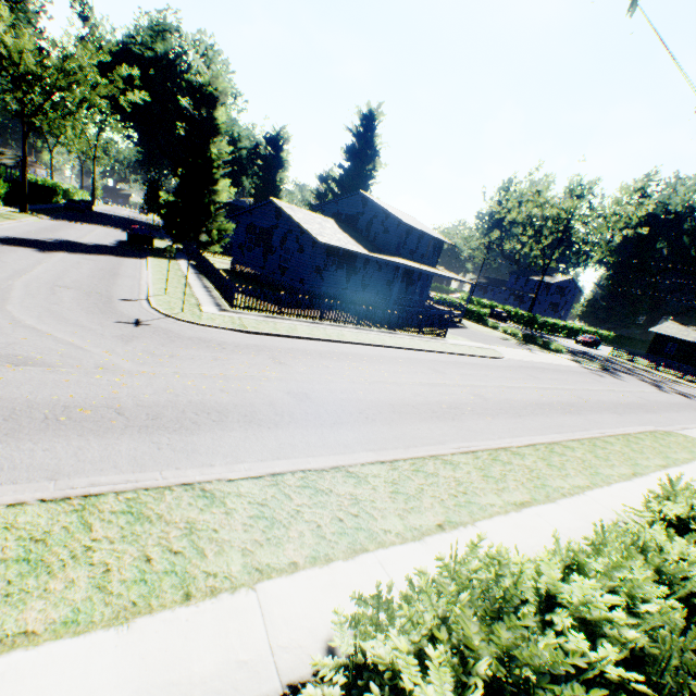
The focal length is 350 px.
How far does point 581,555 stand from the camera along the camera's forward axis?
4348mm

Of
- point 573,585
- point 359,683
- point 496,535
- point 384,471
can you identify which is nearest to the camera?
point 359,683

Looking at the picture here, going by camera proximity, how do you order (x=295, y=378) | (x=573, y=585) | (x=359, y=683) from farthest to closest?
(x=295, y=378) → (x=573, y=585) → (x=359, y=683)

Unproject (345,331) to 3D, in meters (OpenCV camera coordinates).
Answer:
(-0.15, -0.92, 18.92)

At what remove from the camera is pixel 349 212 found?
3597 cm

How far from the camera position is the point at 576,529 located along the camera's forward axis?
692 cm

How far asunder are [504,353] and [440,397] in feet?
49.2

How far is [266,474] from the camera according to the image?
6.12m

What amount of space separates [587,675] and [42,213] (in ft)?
165

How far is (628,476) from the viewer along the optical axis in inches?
391

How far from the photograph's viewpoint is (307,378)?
439 inches

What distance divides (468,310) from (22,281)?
41.1 meters

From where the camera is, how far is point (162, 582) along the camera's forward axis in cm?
394

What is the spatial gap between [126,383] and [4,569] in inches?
193

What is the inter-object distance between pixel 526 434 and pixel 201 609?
1069 cm

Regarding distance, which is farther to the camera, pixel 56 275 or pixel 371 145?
pixel 371 145

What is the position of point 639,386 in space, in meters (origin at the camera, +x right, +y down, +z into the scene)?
(22.67, 3.00, 27.02)

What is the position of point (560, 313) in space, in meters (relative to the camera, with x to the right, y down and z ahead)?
(46.58, -7.51, 76.25)

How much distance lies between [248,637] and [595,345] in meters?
59.5

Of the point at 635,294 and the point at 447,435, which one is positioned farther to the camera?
the point at 635,294

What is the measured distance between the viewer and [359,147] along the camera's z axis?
2016 inches

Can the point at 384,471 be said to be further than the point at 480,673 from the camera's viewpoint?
Yes

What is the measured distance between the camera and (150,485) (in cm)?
523
